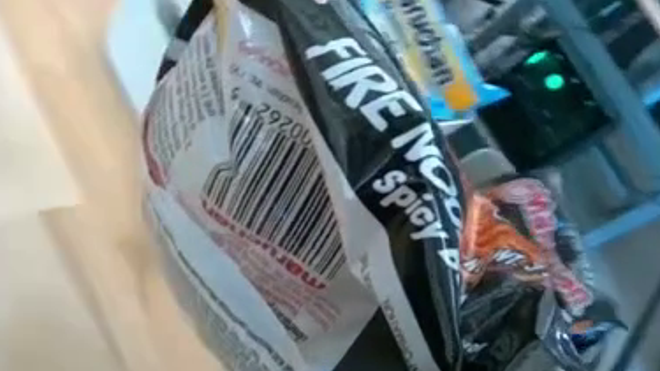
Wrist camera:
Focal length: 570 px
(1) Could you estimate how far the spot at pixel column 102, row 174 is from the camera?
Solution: 27.4 cm.
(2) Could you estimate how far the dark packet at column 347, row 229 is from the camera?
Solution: 9.8 cm.
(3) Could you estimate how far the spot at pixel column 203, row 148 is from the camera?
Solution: 12.4 cm.
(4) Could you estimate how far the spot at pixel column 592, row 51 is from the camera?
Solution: 274.4 cm.
